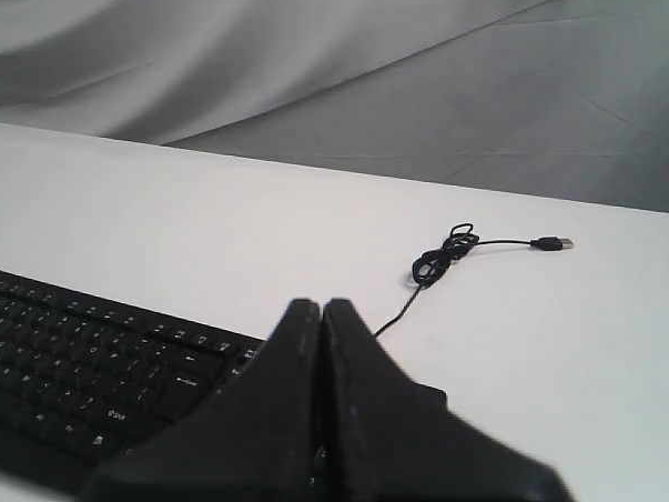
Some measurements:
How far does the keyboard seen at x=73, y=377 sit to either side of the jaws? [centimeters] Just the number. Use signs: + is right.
-16.0
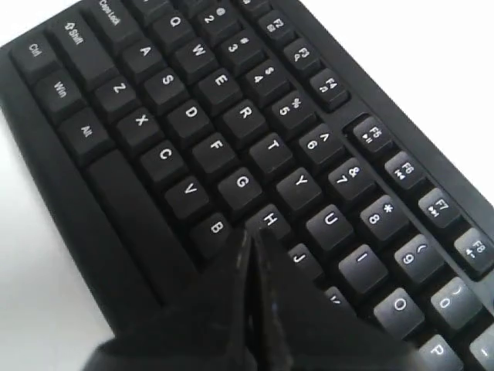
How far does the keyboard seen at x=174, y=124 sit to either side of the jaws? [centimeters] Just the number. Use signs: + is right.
-3.1
